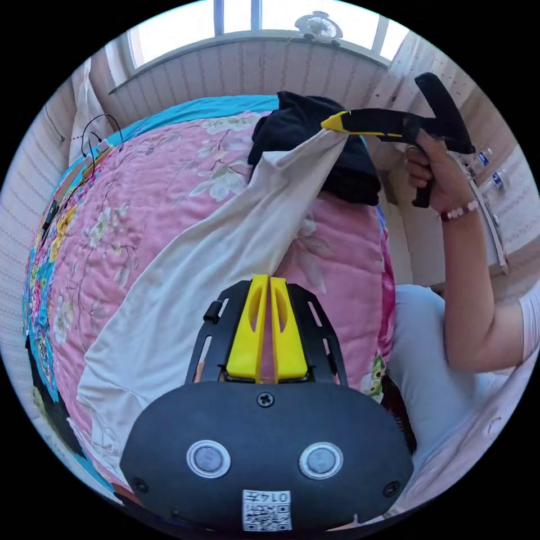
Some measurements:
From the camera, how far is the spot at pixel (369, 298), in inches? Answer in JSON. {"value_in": 9.7}
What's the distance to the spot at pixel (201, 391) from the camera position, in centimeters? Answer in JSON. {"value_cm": 4.5}
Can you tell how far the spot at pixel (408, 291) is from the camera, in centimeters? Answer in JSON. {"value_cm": 29.4}
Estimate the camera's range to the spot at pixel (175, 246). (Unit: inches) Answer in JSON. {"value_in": 9.3}
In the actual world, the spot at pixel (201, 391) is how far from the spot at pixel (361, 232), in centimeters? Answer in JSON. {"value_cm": 32.9}
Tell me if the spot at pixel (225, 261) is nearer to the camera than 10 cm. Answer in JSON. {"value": false}
